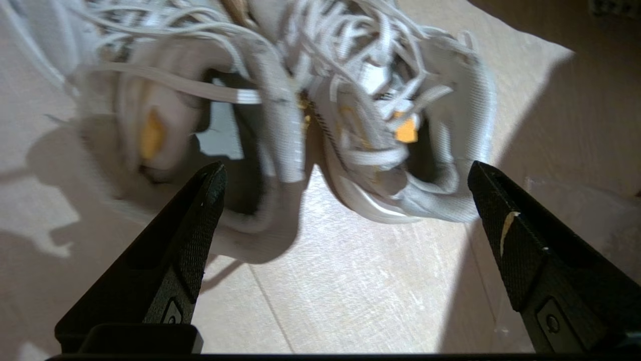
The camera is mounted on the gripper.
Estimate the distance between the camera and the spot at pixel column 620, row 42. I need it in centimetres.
34.9
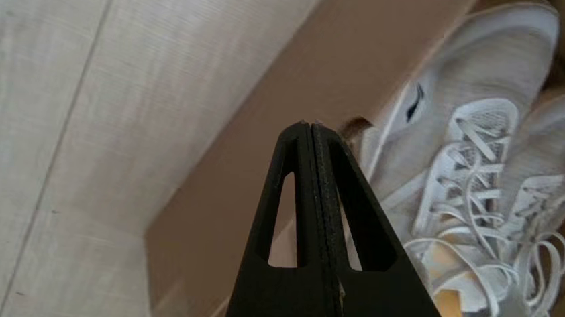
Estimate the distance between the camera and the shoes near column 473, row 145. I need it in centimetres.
28.0
